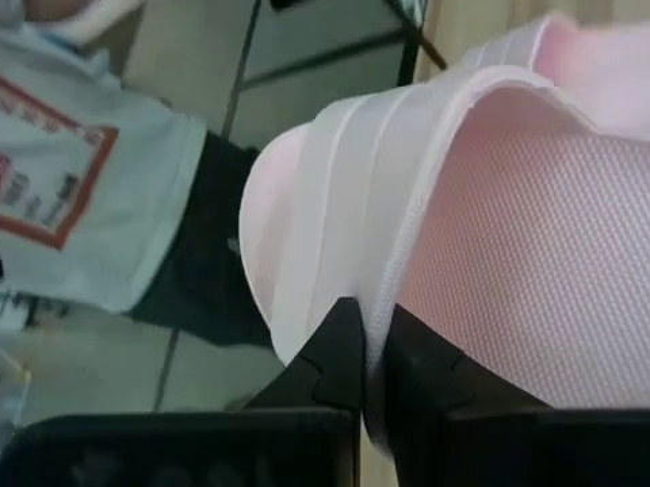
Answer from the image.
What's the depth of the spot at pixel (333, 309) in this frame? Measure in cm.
9.5 centimetres
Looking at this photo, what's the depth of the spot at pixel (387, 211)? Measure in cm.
9.6 centimetres
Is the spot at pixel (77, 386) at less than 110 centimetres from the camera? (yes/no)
no
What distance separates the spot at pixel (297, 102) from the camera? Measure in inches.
75.6 inches
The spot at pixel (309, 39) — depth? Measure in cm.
198.2 centimetres
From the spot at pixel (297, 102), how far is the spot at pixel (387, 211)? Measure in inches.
75.9 inches
